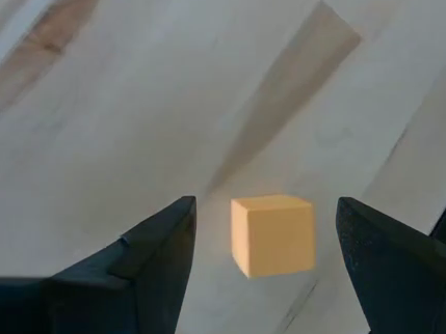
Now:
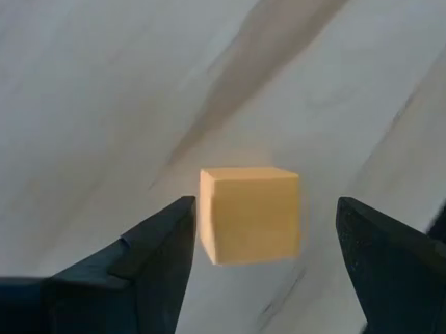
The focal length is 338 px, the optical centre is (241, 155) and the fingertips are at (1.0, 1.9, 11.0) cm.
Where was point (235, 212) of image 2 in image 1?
[262, 235]
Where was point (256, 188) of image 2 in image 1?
[279, 216]
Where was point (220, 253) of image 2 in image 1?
[252, 268]
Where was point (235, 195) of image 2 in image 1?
[263, 222]
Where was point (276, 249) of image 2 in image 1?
[294, 264]
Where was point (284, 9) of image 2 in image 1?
[297, 64]
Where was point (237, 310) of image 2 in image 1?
[262, 315]
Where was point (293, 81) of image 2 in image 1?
[306, 123]
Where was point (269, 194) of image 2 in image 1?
[290, 220]
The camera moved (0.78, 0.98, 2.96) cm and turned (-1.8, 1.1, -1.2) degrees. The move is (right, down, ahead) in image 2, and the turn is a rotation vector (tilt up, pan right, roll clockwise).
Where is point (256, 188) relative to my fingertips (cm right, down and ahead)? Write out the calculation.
In image 1: (279, 216)
Lens distortion: small
Without the rotation = (279, 216) rotated by (1.8, -1.1, 1.2) degrees = (271, 206)
Parallax in y = 206 - 188 = 18 px
Pixels from centre = 206 - 155 = 51 px
Depth = (focal length · move down - pixels from centre · move ahead) / parallax = (338 · 0.98 - 51 · 2.96) / 18 = (331.24 - 150.96) / 18 = 180.28 / 18 = 10.0 cm
Right of the camera = (x - centre x) · depth / focal length = (256 - 241) · 10.0 / 338 = 0.4 cm
Down from the camera = (y - centre y) · depth / focal length = (188 - 155) · 10.0 / 338 = 1.0 cm
From the fingertips = (right, down, depth) - fingertips = (0.4, 1.0, 10.0) - (1.0, 1.9, 11.0) = (-0.6, -0.9, -1.0) cm
Is that point where the fingertips would close? maybe
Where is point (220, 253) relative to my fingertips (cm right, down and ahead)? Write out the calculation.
In image 1: (252, 268)
Lens distortion: small
Without the rotation = (252, 268) rotated by (1.8, -1.1, 1.2) degrees = (243, 256)
Parallax in x = 243 - 220 = 23 px
Pixels from centre = 243 - 241 = 2 px
Depth = (focal length · move right - pixels from centre · move ahead) / parallax = (338 · 0.78 - 2 · 2.96) / 23 = (263.64 - 5.92) / 23 = 257.72 / 23 = 11.2 cm
Right of the camera = (x - centre x) · depth / focal length = (220 - 241) · 11.2 / 338 = -0.7 cm
Down from the camera = (y - centre y) · depth / focal length = (253 - 155) · 11.2 / 338 = 3.2 cm
From the fingertips = (right, down, depth) - fingertips = (-0.7, 3.2, 11.2) - (1.0, 1.9, 11.0) = (-1.7, 1.3, 0.2) cm
Is that point where the fingertips would close? maybe
